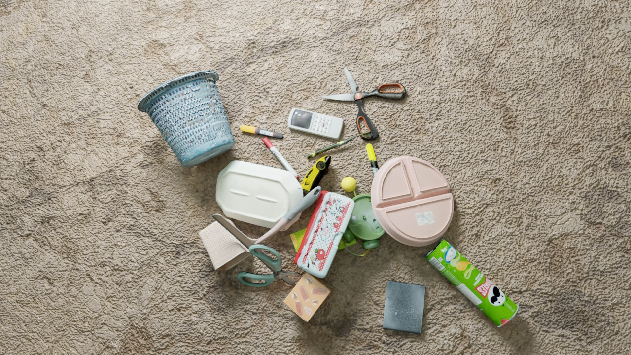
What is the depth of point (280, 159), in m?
1.23
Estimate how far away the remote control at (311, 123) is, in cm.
123.2
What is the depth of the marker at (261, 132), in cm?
125.4
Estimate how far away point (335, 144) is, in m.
1.20
